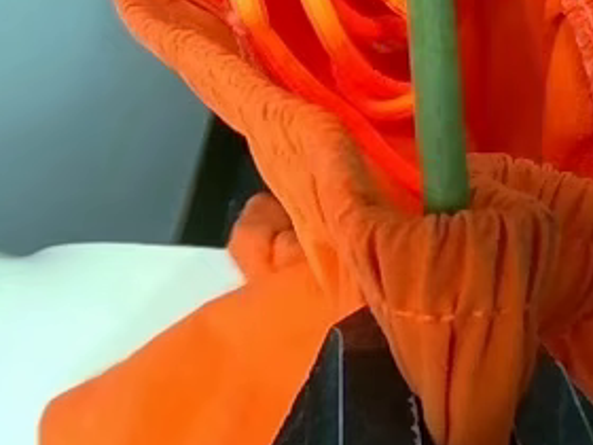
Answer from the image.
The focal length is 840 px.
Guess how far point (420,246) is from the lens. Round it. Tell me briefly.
About 7 centimetres from the camera.
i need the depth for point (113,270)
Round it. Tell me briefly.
The depth is 39 centimetres.
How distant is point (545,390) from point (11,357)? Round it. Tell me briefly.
I'd say 35 centimetres.
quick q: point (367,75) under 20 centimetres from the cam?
Yes.
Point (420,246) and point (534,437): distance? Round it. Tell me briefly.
Around 2 centimetres.
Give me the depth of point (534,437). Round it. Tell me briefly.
Close to 7 centimetres.
